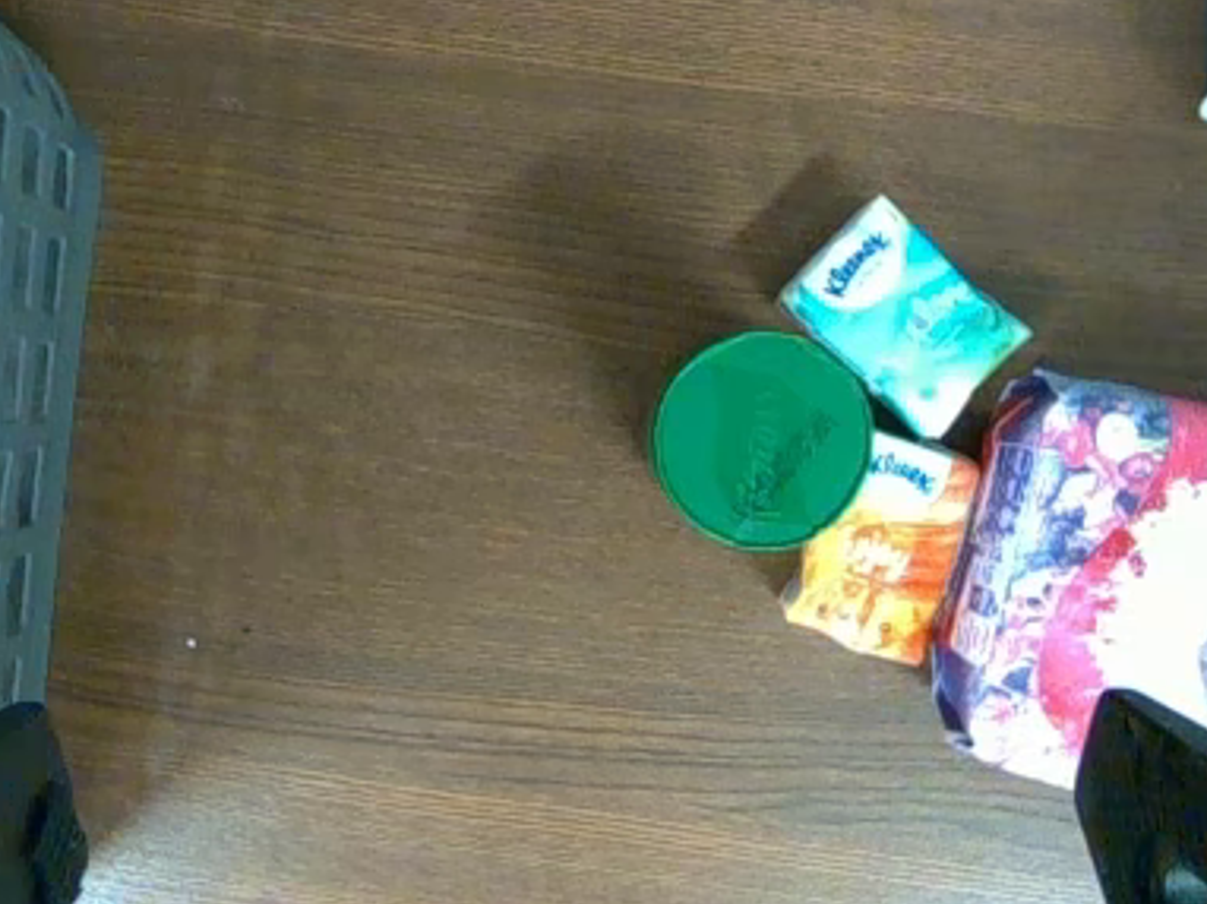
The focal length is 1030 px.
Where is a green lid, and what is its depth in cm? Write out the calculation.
Location: (763, 418)
Edge pixels: (687, 516), (839, 364)
Span in pixels = √((839 − 687)² + (516 − 364)²) = 215 px
Actual span ≈ 6.5 cm
Depth = focal length × actual span / span in pixels = 1030 × 6.5 / 215 = 31.1 cm
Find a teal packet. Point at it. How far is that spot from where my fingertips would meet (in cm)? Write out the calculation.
Where the fingertips would meet: pixel (573, 754), depth ≈ 9.5 cm
Teal packet: pixel (883, 298), depth ≈ 36.0 cm
Forward = object depth − fingertip depth = 36.0 − 9.5 = 26.5 cm
Right of the fingertips ≈ 10.6 cm
Down from the fingertips ≈ -6.6 cm
Total distance = √(forward² + right² + down²) = √(26.5² + 10.6² + (-6.6)²) = 29.3 cm
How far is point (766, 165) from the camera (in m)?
0.393
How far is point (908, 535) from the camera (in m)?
0.358
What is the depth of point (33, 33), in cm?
40.4
